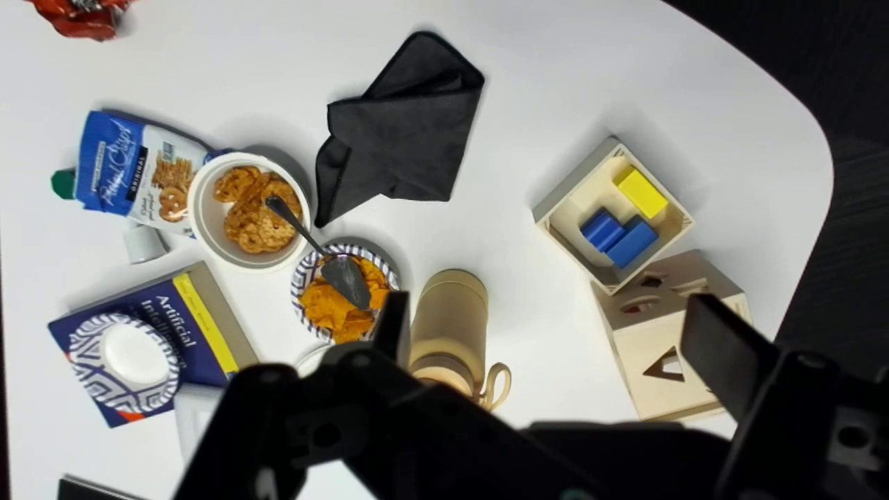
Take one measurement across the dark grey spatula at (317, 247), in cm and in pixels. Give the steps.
Physical span ≈ 18.6 cm
Endpoints: (267, 198), (370, 300)
Apparent span = √((370 − 267)² + (300 − 198)²) = 145 px
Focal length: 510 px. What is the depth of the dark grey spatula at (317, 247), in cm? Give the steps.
Depth = focal length × physical span / apparent span = 510 × 18.6 / 145 = 65.4 cm
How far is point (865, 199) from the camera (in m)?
1.441
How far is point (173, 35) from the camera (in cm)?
62.3
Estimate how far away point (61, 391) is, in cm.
81.2
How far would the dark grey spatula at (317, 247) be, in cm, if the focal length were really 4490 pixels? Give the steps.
Depth = focal length × physical span / apparent span = 4490 × 18.6 / 145 = 576.0 cm
